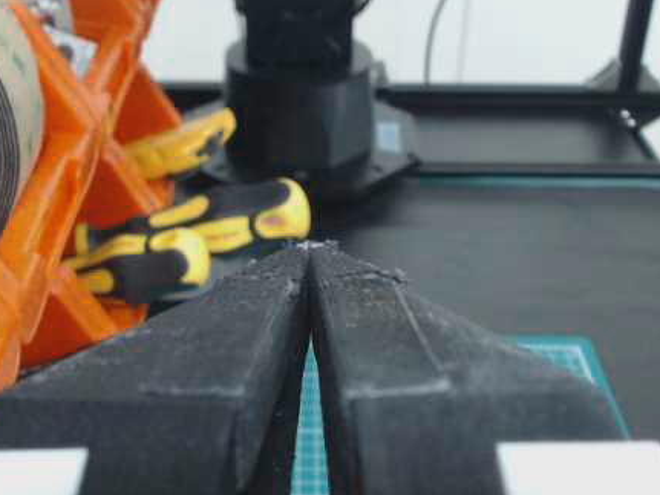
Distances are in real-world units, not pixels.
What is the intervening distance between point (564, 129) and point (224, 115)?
1.220ft

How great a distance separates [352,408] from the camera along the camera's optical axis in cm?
6.0

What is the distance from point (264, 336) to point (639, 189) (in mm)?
737

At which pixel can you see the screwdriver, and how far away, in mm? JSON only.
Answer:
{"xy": [231, 215], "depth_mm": 556}

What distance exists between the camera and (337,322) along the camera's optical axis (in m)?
0.08

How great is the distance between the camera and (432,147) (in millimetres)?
826

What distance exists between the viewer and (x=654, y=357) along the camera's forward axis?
0.59m

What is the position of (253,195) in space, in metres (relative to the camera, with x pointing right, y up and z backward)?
(-0.045, 0.030, -0.568)

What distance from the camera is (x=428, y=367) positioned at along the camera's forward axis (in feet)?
0.22

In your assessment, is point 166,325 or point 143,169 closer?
point 166,325

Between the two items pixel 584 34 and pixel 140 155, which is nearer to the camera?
pixel 140 155

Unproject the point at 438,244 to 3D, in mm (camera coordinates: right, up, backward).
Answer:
(77, 2, -689)

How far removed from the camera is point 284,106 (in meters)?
0.70

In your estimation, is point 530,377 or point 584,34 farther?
point 584,34

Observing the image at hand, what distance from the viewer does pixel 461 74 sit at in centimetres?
183.3

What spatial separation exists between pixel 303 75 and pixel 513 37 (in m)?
1.17

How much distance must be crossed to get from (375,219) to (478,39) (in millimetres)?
1153

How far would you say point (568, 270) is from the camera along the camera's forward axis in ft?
2.18
